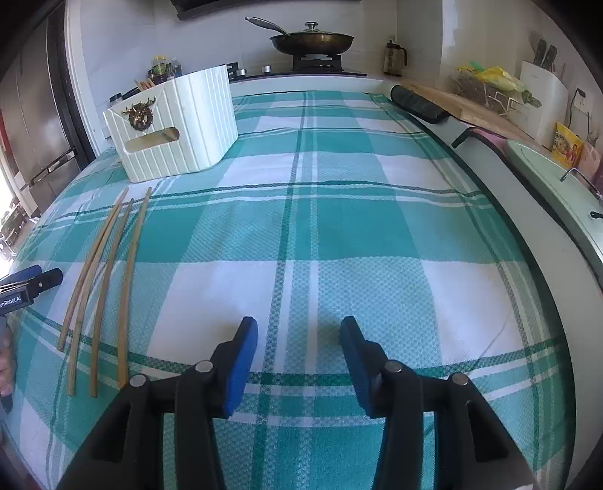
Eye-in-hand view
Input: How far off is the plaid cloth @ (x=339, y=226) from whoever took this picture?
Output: about 17.4 cm
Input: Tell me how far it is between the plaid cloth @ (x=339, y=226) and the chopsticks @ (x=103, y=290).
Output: about 20.5 cm
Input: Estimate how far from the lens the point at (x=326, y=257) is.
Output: about 15.6 cm
